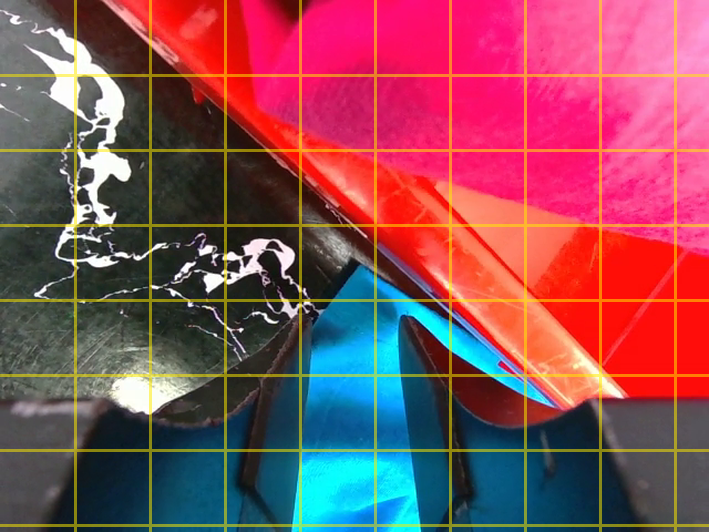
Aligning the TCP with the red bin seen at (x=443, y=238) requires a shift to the right.
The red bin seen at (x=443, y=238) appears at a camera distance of 79mm.
